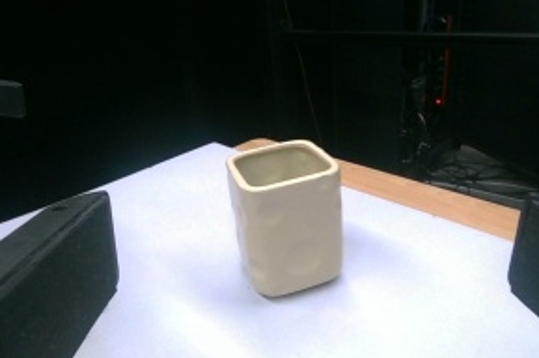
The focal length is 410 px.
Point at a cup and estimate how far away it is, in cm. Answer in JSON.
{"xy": [286, 217], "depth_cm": 30.6}
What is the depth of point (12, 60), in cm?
107.8
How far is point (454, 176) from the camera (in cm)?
198.5
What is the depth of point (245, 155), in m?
0.360
